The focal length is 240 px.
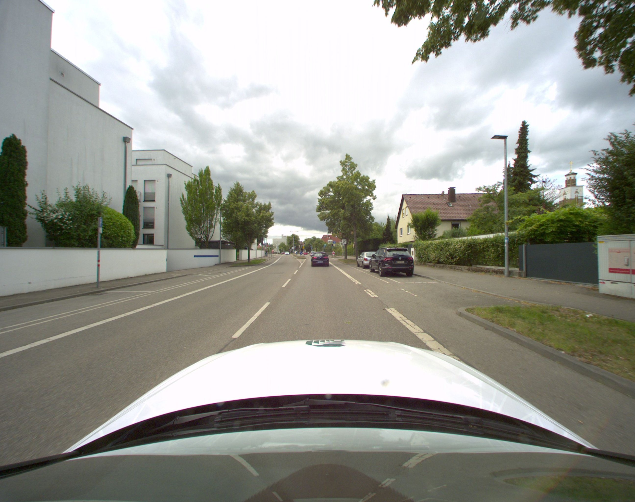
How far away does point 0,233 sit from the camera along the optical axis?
27.2ft

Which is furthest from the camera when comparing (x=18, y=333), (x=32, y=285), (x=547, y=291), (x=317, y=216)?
(x=317, y=216)

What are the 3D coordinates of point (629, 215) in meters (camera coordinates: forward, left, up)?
(6.16, -7.98, 0.88)

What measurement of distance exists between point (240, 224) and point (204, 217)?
4.54 meters

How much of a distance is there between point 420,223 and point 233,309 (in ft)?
74.2

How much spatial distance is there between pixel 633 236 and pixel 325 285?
30.0 feet

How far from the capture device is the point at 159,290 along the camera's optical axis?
10.1 metres

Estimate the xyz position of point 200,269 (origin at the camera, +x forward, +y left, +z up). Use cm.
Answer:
(2167, 1106, -174)

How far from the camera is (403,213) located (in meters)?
37.7

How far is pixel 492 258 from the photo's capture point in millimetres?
11996

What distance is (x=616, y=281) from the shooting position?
20.6 ft

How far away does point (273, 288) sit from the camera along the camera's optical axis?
32.2 ft

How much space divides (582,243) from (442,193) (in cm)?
3040

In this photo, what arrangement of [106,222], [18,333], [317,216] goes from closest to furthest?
[18,333]
[106,222]
[317,216]

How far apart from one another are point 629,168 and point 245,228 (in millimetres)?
26335

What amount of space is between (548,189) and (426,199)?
853 inches

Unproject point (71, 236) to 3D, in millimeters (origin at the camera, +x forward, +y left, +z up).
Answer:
(10603, 11161, 574)

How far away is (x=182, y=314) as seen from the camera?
598 cm

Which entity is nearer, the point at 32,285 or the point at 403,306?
the point at 403,306

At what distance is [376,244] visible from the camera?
31839 millimetres

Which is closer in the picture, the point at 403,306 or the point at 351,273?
the point at 403,306

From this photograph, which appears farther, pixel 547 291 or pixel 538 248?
pixel 538 248

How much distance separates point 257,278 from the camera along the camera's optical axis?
1392 centimetres
